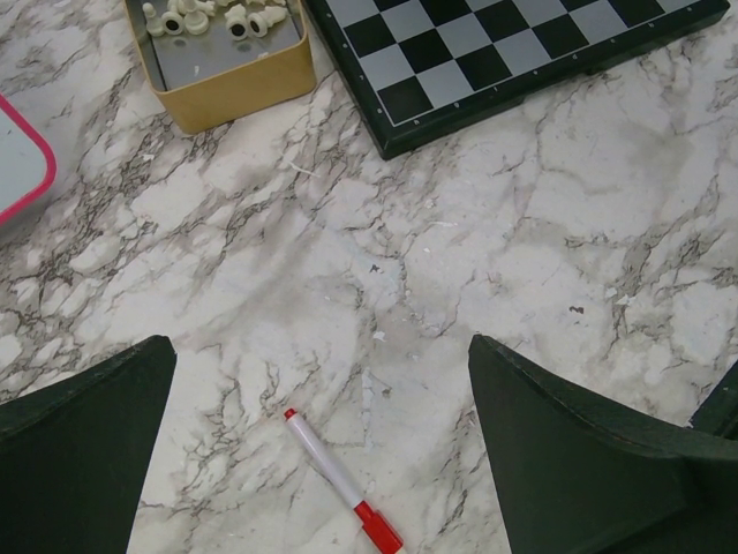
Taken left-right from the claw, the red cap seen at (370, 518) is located 0.9in to the right.
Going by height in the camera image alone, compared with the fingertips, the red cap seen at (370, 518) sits lower.
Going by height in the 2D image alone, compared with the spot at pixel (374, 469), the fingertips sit higher.
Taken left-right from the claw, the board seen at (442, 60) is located 3.3in to the right.
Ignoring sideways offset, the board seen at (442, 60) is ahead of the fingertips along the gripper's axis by 11.0in.
